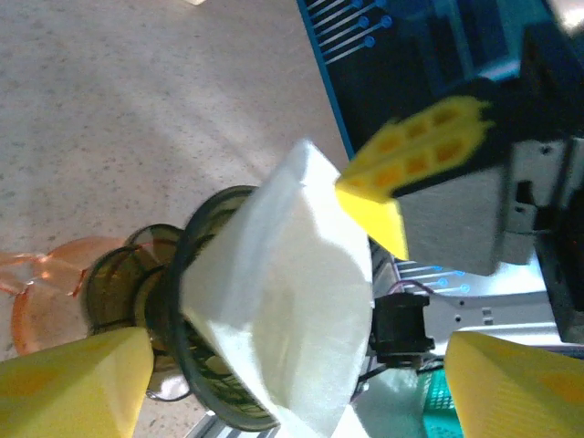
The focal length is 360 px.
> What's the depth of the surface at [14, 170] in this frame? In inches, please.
9
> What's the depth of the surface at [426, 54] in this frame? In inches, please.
25
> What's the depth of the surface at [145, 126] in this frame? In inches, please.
13
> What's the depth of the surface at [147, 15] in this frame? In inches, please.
14
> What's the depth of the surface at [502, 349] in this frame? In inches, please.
3
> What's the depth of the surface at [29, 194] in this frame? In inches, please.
9
